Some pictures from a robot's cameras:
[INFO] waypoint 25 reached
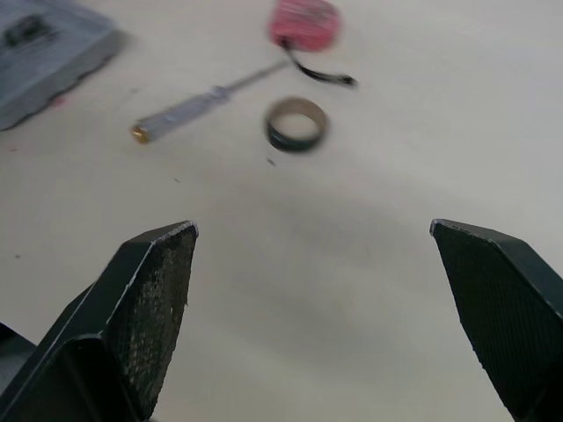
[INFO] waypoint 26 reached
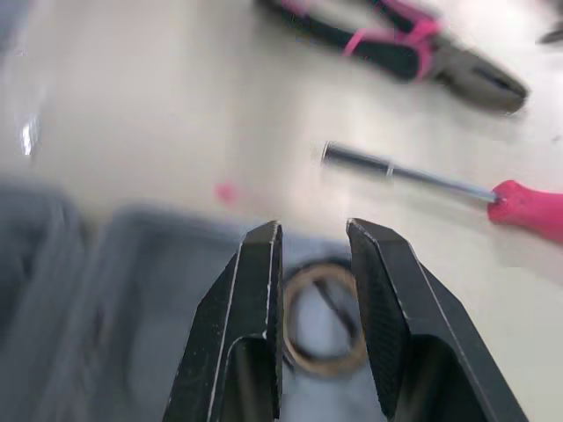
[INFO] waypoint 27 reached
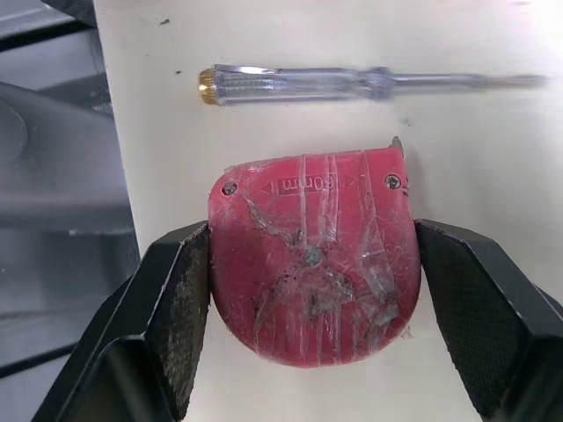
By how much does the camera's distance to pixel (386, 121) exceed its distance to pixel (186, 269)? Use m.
0.053 m
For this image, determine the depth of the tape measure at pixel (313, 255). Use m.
0.086 m
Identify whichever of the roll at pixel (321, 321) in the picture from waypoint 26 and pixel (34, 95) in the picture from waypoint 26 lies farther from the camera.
pixel (34, 95) in the picture from waypoint 26
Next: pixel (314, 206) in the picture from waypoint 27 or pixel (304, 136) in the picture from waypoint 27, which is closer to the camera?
pixel (314, 206) in the picture from waypoint 27
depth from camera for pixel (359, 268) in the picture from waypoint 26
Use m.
0.089 m
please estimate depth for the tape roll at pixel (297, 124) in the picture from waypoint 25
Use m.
0.246 m
